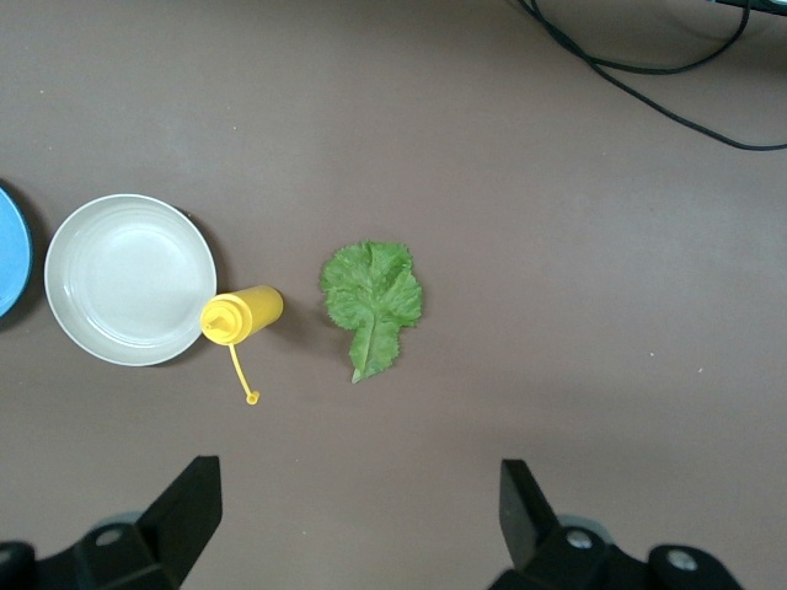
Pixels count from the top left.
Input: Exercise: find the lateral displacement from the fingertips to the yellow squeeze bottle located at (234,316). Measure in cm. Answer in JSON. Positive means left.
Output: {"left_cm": 13.2}
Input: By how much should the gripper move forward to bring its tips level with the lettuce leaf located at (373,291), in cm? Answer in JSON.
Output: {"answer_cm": 40.0}
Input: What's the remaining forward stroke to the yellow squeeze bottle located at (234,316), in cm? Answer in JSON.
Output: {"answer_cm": 26.7}
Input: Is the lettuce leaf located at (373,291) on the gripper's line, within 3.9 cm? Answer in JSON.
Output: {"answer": true}
